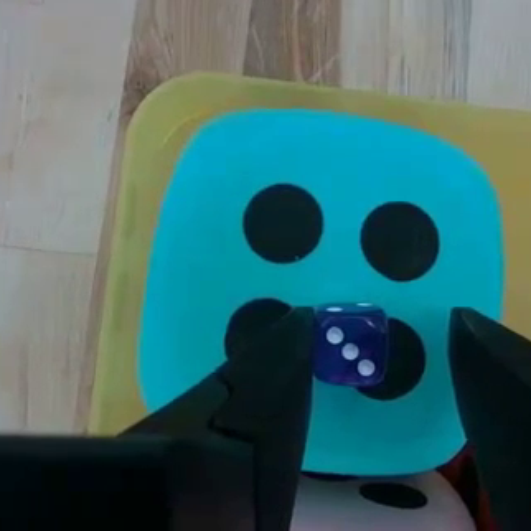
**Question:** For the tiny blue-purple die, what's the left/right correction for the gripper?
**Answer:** left 7 mm

